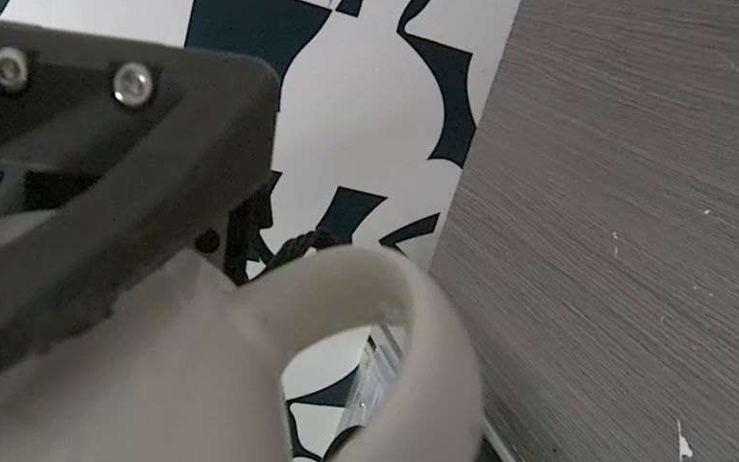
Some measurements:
Operator: Is pixel <661, 89> nearer to the camera than pixel <207, 188>, or the other way round?
Robot: pixel <207, 188>
Operator: From where this photo was taken, how far away is pixel <49, 146>? In inches, please.
Robot: roughly 4.1 in
Operator: Along the viewing direction, how far away is pixel <411, 3>? In inches, please.
Robot: roughly 24.6 in
Operator: how far pixel <405, 88> from pixel <411, 3>
In inches, please.
Robot: roughly 3.1 in
Operator: How far back from pixel <193, 113> is pixel <405, 88> along the optical axis? In inches, please.
Robot: roughly 21.8 in
